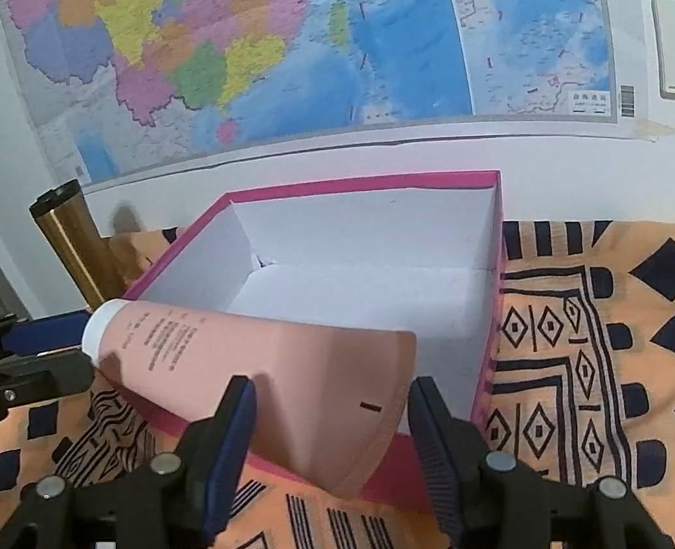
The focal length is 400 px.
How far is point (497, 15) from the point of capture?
10.02 inches

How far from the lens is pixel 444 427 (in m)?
0.089

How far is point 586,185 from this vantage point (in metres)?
0.305

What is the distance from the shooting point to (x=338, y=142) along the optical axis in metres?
0.388

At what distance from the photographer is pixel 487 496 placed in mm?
67

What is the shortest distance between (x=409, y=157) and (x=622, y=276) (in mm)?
235

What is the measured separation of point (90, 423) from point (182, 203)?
0.328 m

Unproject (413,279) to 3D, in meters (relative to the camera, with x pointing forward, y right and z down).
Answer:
(0.386, 0.074, 0.004)

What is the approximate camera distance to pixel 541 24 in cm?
24.3

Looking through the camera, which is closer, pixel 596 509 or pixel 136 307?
pixel 596 509

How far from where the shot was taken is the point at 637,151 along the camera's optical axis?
0.263m

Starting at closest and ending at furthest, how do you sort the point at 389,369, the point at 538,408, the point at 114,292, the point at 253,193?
the point at 389,369, the point at 538,408, the point at 253,193, the point at 114,292

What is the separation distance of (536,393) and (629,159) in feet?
0.721

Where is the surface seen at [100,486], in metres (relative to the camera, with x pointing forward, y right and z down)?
(0.066, -0.051, 0.046)

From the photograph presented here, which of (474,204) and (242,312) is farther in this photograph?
(242,312)

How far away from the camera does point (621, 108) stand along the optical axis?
25.0 cm

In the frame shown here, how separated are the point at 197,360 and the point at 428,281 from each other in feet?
0.910
